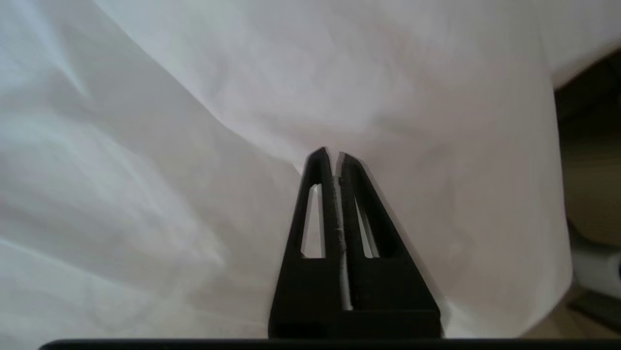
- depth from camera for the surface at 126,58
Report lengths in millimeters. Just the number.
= 200
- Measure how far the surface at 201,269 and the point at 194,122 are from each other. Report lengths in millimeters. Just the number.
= 92
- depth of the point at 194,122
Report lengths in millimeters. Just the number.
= 197
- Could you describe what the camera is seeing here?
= A black two-fingered gripper with cut-out slots points over a wrinkled white sheet of material that fills most of the view. Along the right side, past the edge of the sheet, there is a dark area with a brownish surface and a pale object. The picture is somewhat dim and blurry.
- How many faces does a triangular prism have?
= Five.
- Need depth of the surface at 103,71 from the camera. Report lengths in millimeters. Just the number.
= 199
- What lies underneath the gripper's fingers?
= A wrinkled white sheet of material.
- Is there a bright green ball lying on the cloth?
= No, there isn't.
